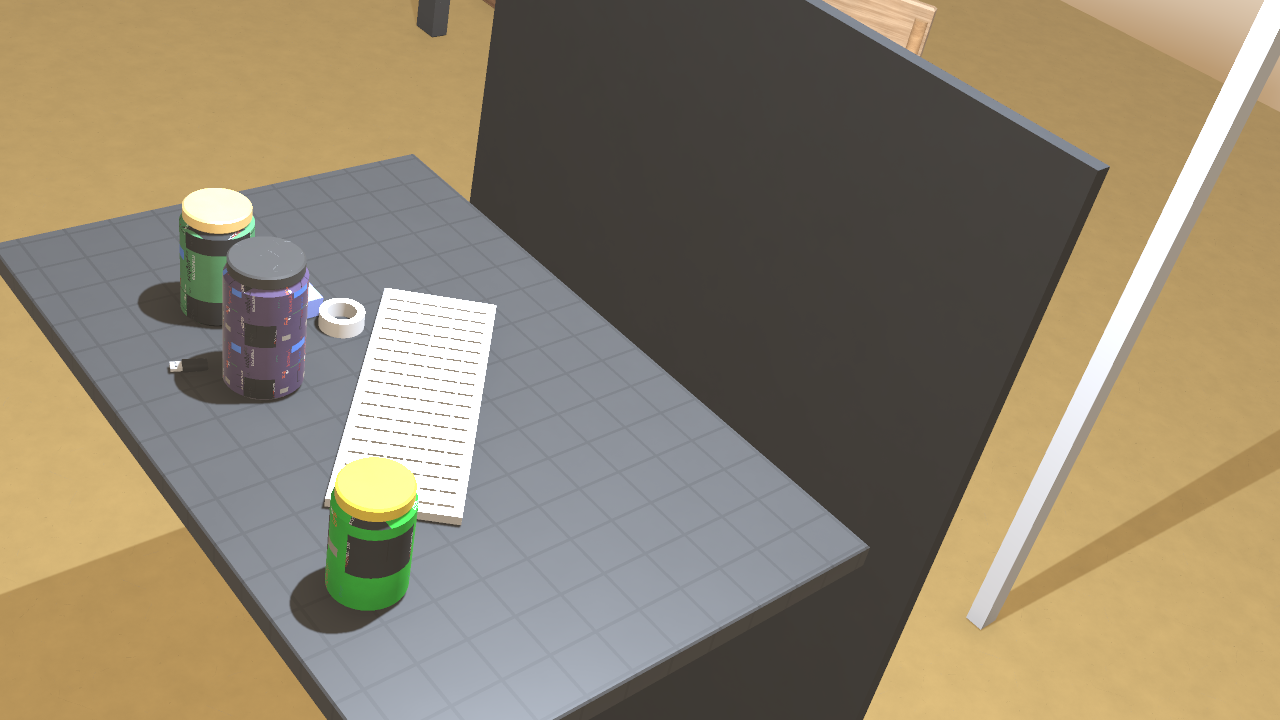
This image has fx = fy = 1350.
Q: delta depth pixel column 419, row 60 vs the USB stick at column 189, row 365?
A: about 2.64 meters
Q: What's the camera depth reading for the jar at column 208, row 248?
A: about 1.40 meters
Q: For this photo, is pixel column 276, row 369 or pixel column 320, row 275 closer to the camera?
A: pixel column 276, row 369
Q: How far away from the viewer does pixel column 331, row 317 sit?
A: about 1.49 meters
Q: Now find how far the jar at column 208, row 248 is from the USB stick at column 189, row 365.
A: about 0.12 meters
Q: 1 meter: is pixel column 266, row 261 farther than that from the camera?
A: yes
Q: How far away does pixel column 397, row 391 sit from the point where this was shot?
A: about 1.41 meters
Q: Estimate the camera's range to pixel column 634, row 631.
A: about 1.23 meters
